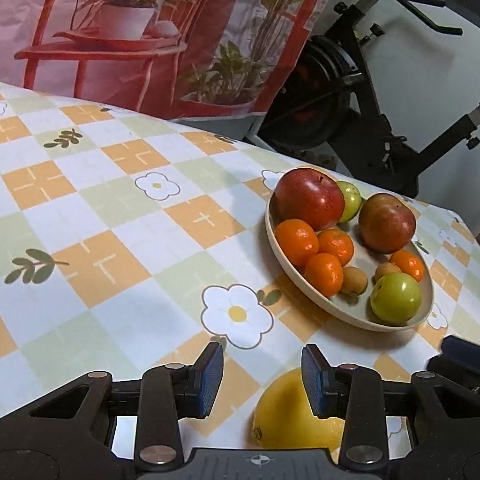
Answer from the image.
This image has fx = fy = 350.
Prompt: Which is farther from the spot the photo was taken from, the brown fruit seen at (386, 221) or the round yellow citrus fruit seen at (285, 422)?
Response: The brown fruit is deeper.

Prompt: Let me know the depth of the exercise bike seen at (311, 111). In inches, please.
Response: Estimated at 49.7 in.

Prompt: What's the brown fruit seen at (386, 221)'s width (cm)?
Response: The brown fruit seen at (386, 221): about 6.3 cm.

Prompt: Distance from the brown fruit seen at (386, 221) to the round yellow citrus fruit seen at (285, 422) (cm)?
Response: It's about 24.8 cm.

